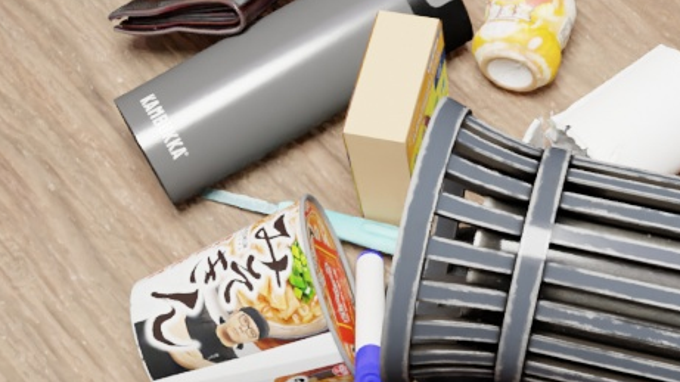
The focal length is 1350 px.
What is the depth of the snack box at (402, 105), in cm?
87.6
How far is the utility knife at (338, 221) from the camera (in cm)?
91.6
